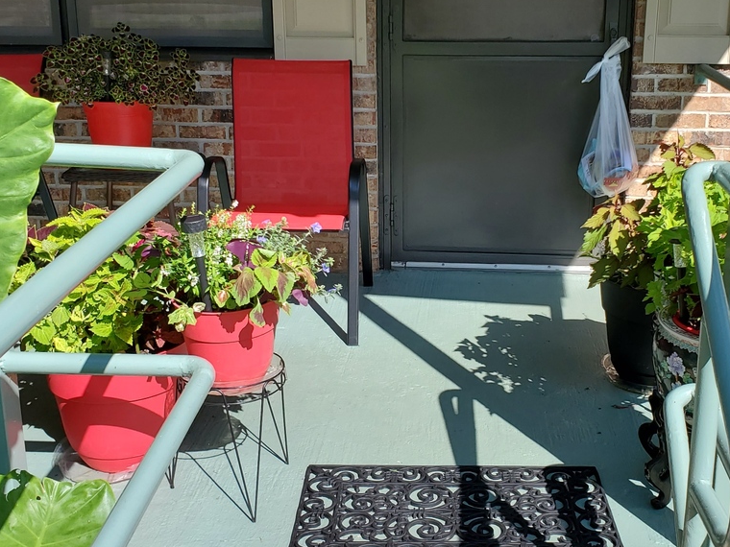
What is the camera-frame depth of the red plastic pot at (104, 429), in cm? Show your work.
Edges: (48, 386), (177, 386)
Actual size across the view ≈ 31.6 cm
Size in the image = 177 − 48 = 129 px
Focal length ≈ 920 px
Depth = focal length × actual size / size in the image = 920 × 31.6 / 129 = 225.4 cm
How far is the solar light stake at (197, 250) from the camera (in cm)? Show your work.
Edges: (198, 212), (206, 311)
Actual size across the view ≈ 24.2 cm
Size in the image = √((206 − 198)² + (311 − 212)²) = 99 px
Depth = focal length × actual size / size in the image = 920 × 24.2 / 99 = 224.9 cm
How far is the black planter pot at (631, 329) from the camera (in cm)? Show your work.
Edges: (623, 286), (638, 390)
Actual size across the view ≈ 32.9 cm
Size in the image = √((638 − 623)² + (390 − 286)²) = 105 px
Depth = focal length × actual size / size in the image = 920 × 32.9 / 105 = 288.3 cm
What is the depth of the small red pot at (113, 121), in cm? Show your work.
Edges: (82, 110), (153, 113)
Actual size across the view ≈ 27.4 cm
Size in the image = √((153 − 82)² + (113 − 110)²) = 71 px
Depth = focal length × actual size / size in the image = 920 × 27.4 / 71 = 355.0 cm
